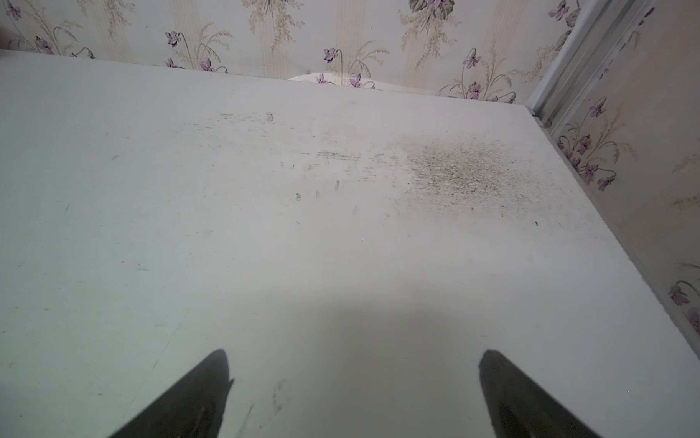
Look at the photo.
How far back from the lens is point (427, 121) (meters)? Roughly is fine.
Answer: 0.33 m.
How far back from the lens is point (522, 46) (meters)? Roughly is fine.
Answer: 0.36 m.
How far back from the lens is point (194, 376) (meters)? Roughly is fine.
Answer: 0.08 m.
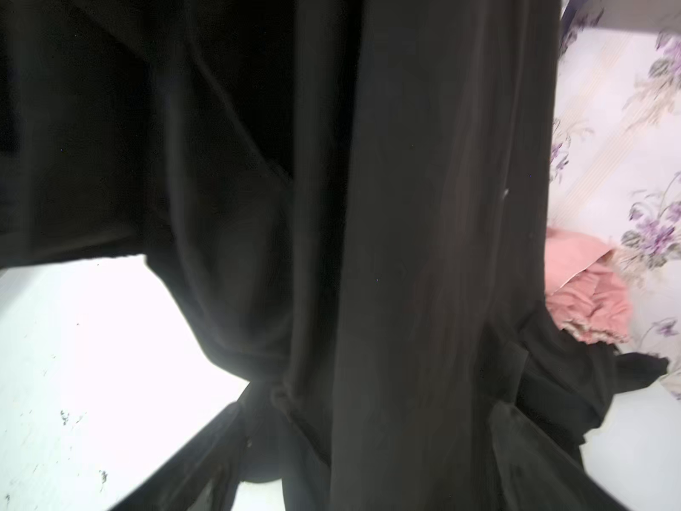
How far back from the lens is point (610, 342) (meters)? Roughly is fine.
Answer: 0.31 m.
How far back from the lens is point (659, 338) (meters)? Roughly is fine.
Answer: 0.34 m.
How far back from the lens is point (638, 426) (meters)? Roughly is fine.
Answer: 0.27 m.
